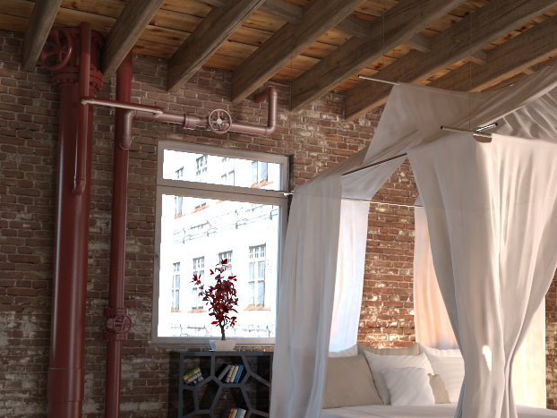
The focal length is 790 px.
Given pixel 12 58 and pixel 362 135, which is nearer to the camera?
pixel 12 58

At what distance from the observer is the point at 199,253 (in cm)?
714

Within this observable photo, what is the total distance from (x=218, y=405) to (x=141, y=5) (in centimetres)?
339

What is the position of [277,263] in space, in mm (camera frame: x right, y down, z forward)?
(-10, 514, 7435)

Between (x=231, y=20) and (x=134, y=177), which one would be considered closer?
(x=231, y=20)

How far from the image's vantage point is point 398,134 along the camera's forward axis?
545 cm

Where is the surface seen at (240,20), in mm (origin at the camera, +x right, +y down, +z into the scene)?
(-260, -1296, 5652)

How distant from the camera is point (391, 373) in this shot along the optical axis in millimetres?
5798

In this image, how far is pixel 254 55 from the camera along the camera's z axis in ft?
22.6

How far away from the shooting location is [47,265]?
6526 mm

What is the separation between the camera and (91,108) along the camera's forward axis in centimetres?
656

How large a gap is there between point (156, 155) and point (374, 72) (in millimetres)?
2104

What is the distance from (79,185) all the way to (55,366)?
140cm

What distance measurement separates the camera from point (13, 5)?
243 inches

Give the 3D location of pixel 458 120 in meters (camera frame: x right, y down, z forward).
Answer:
(1.10, -0.54, 4.82)

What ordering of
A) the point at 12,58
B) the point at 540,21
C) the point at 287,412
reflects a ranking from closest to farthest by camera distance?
the point at 287,412, the point at 540,21, the point at 12,58

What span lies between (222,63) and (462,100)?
2.78m

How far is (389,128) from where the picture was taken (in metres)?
5.33

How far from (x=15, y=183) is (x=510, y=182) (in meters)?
4.07

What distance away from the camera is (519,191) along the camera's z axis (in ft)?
13.6

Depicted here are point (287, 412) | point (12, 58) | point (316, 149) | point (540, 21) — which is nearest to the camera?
point (287, 412)

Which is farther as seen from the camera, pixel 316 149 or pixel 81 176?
pixel 316 149

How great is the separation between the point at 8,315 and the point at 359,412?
2.91 m
